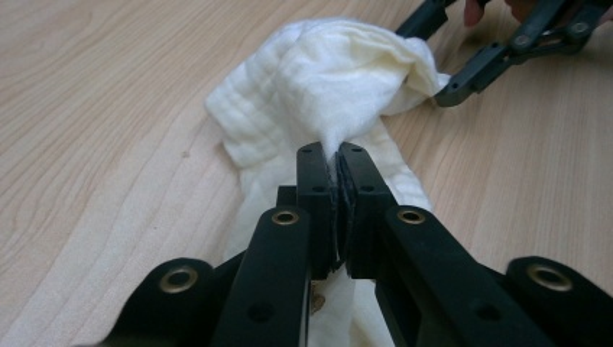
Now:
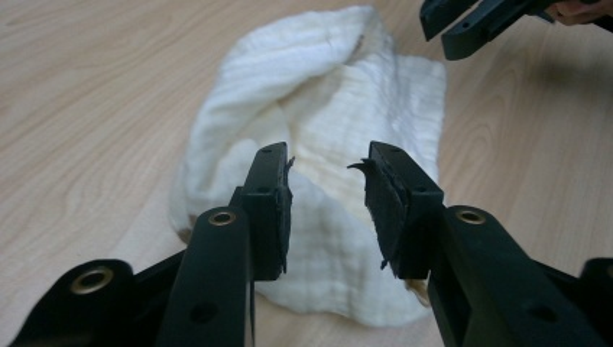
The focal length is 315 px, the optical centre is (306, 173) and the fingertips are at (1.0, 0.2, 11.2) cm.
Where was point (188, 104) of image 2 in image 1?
[118, 111]
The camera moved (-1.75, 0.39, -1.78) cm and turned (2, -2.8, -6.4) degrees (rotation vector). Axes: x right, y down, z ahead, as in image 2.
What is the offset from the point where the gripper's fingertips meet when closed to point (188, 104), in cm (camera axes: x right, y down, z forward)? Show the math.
Match in image 1: (118, 111)
Lens distortion: small
With the camera's turn undone = (118, 111) rotated by (-2, 2.8, 6.4) degrees = (147, 105)
Shift in x = 147 - 188 = -41 px
Pixels from centre = 147 - 306 = -159 px
Depth = (focal length × move right - pixels from centre × move ahead) / shift = (315 × (-1.75) - (-159) × (-1.78)) / (-41) = (-551.25 - 283.02) / (-41) = -834.27 / (-41) = 20.3 cm
Right of the camera = (x - centre x) × depth / focal length = (188 - 306) × 20.3 / 315 = -7.6 cm
Down from the camera = (y - centre y) × depth / focal length = (104 - 173) × 20.3 / 315 = -4.4 cm
From the fingertips = (right, down, depth) - fingertips = (-7.6, -4.4, 20.3) - (1.0, 0.2, 11.2) = (-8.6, -4.6, 9.1) cm
Between the fingers? no
